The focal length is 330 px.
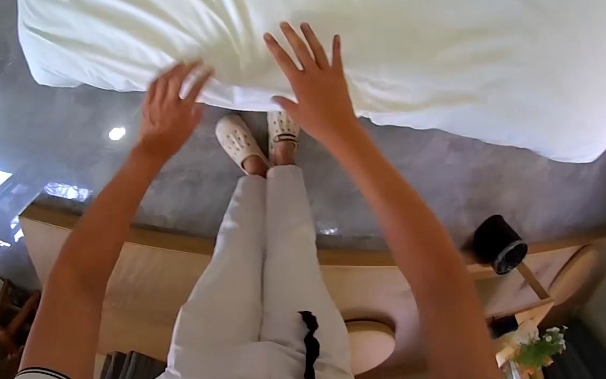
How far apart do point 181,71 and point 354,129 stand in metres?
0.280

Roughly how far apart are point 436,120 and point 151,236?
1231mm

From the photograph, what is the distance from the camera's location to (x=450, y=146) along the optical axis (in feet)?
4.388

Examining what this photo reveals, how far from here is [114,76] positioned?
0.529 m

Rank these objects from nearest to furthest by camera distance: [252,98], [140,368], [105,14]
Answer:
[105,14] < [252,98] < [140,368]

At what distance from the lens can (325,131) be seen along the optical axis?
0.450 m

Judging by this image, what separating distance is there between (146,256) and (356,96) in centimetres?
114.0

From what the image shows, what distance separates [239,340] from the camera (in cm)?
60.5

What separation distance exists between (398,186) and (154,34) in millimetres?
454

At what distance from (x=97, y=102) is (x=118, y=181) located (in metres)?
0.872

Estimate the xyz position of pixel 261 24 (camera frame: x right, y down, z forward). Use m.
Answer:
(-0.063, -0.263, 0.475)

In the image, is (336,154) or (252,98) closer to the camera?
(336,154)

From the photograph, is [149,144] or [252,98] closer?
[149,144]

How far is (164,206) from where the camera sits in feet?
4.162

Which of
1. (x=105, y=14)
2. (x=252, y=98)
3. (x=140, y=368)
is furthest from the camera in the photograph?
(x=140, y=368)

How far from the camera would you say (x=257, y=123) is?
1152 millimetres

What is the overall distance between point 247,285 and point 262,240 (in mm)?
184

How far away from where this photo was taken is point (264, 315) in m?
0.698

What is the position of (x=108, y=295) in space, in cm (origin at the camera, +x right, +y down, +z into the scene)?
(-96.1, 58.7, 141.0)

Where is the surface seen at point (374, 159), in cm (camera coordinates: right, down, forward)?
(9.7, -3.9, 43.4)

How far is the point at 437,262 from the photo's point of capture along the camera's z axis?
364mm

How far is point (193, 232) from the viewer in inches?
54.98
